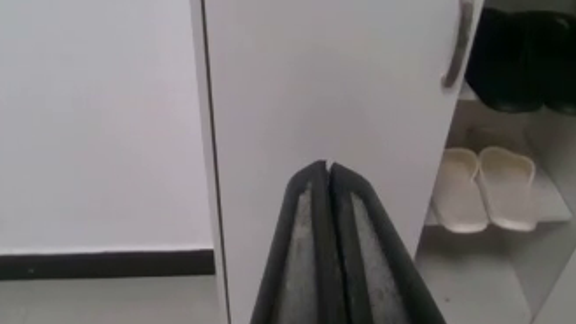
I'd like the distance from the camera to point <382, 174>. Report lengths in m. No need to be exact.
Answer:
Measured from the camera, point <382, 174> is 0.70 m away.
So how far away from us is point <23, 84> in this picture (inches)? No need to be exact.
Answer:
The distance from the camera to point <23, 84> is 37 in.
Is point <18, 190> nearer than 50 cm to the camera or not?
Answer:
No
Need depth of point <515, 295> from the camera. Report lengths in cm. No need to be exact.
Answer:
Point <515, 295> has a depth from the camera of 107 cm.
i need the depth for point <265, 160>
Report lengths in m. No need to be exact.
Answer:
Relative to the camera, point <265, 160> sits at a depth of 0.67 m.
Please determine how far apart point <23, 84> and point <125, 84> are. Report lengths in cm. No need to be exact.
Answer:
Measured in 3D, the distance from point <23, 84> to point <125, 84> is 16 cm.
